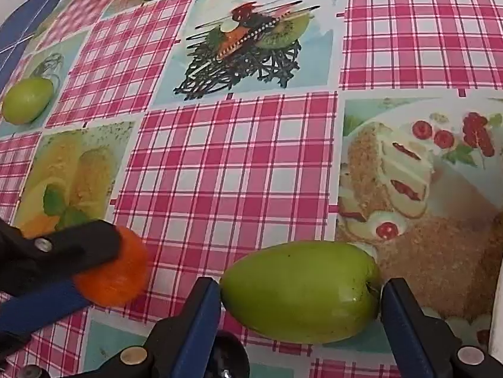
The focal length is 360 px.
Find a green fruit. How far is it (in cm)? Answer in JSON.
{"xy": [311, 292], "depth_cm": 10.8}
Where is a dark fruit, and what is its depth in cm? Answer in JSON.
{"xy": [228, 365], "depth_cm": 11.9}
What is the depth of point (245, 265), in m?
0.120
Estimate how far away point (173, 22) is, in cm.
24.4
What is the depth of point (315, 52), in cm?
19.0
